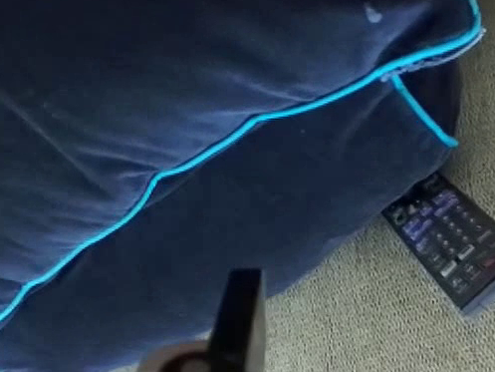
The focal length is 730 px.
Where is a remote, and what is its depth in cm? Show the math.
Pixel: (475, 258)
Edges: (424, 268), (488, 215)
Apparent size = √((488 - 424)² + (268 - 215)²) = 83 px
Real size ≈ 4.9 cm
Distance from the camera = focal length × real size / apparent size = 730 × 4.9 / 83 = 43.1 cm
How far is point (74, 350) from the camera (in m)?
0.50
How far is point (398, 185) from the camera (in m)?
0.46
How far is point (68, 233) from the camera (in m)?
0.41
